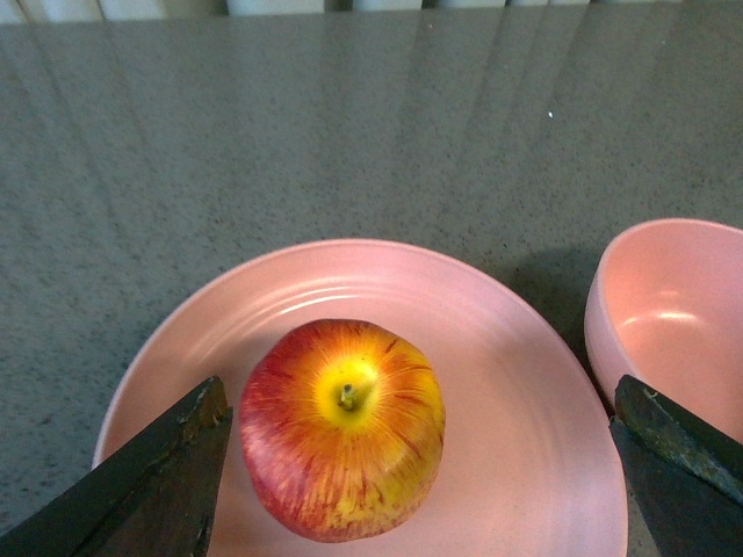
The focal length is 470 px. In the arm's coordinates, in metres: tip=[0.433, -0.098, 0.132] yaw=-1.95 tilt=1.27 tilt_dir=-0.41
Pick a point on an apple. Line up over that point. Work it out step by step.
Apple: at (344, 429)
Spot straight below the gripper: (388, 454)
Error right in the image: about -0.012 m
Error up in the image: about 0.007 m
Image right, in the arm's axes = (cos(yaw), sin(yaw)) = (cos(-1.95), sin(-1.95)) = (-0.370, -0.929)
Image up, in the arm's axes = (-sin(yaw), cos(yaw)) = (0.929, -0.370)
Move = error right * image right + error up * image up = -0.012 * (-0.370, -0.929) + 0.007 * (0.929, -0.370) = (0.011, 0.009) m
Target = tip + move = (0.433, -0.098) + (0.011, 0.009) = (0.444, -0.089) m
Distance to move = sqrt(0.011^2 + 0.009^2) = 0.014 m
Lined up already (within 0.02 m)? 0.014 < 0.02, so yes
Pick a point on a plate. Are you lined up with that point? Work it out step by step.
Plate: at (511, 407)
Spot straight below the gripper: (388, 454)
Error right in the image: about 0.066 m
Error up in the image: about 0.049 m
Image right, in the arm's axes = (cos(yaw), sin(yaw)) = (cos(-1.95), sin(-1.95)) = (-0.370, -0.929)
Image up, in the arm's axes = (-sin(yaw), cos(yaw)) = (0.929, -0.370)
Move = error right * image right + error up * image up = 0.066 * (-0.370, -0.929) + 0.049 * (0.929, -0.370) = (0.021, -0.079) m
Target = tip + move = (0.433, -0.098) + (0.021, -0.079) = (0.454, -0.177) m
Distance to move = sqrt(0.021^2 + (-0.079)^2) = 0.082 m
Lined up (within 0.02 m)? 0.082 >= 0.02, so no
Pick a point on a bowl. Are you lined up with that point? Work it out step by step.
Bowl: at (669, 325)
Spot straight below the gripper: (388, 454)
Error right in the image: about 0.168 m
Error up in the image: about 0.105 m
Image right, in the arm's axes = (cos(yaw), sin(yaw)) = (cos(-1.95), sin(-1.95)) = (-0.370, -0.929)
Image up, in the arm's axes = (-sin(yaw), cos(yaw)) = (0.929, -0.370)
Move = error right * image right + error up * image up = 0.168 * (-0.370, -0.929) + 0.105 * (0.929, -0.370) = (0.035, -0.195) m
Target = tip + move = (0.433, -0.098) + (0.035, -0.195) = (0.468, -0.293) m
Distance to move = sqrt(0.035^2 + (-0.195)^2) = 0.198 m
Lined up (within 0.02 m)? 0.198 >= 0.02, so no
